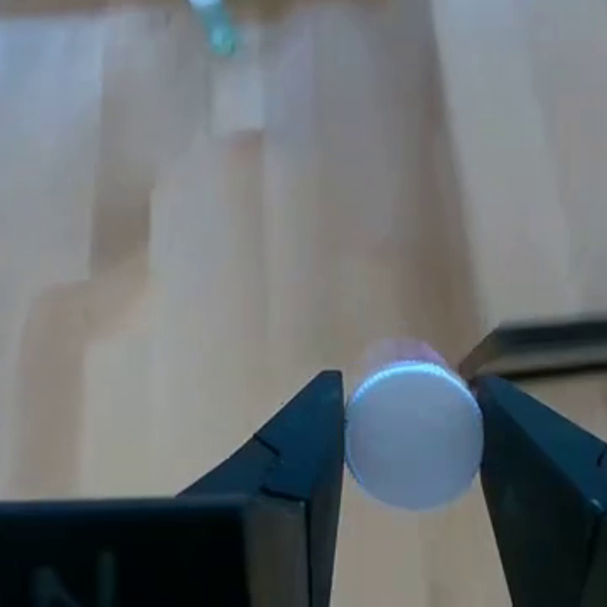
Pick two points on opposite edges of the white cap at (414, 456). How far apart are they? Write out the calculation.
True span ≈ 2.9 cm
Endpoints: (414, 363), (414, 510)
Span in the image = 510 − 363 = 147 px
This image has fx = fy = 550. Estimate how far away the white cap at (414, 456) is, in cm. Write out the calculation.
Depth = focal length × true span ÷ span in the image = 550 × 2.9 ÷ 147 = 10.9 cm
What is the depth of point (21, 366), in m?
0.405
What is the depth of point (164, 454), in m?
0.384
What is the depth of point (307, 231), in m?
0.432
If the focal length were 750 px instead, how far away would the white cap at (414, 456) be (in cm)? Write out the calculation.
Depth = focal length × true span ÷ span in the image = 750 × 2.9 ÷ 147 = 14.8 cm
